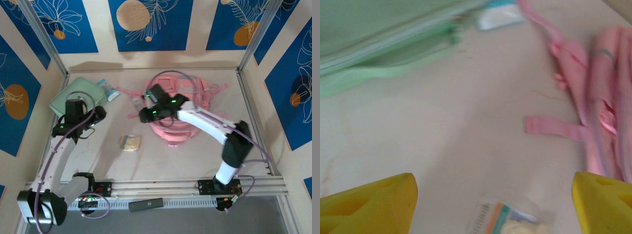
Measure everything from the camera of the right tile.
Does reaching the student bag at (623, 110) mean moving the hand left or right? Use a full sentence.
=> For alignment with the student bag at (623, 110), the direction of travel is right.
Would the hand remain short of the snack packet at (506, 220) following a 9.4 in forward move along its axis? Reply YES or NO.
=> NO
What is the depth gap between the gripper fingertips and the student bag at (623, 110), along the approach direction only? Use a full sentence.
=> In the gripper's forward direction, the gap from the tips to the student bag at (623, 110) measures 232 mm.
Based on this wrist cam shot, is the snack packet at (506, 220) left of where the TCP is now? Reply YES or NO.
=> NO
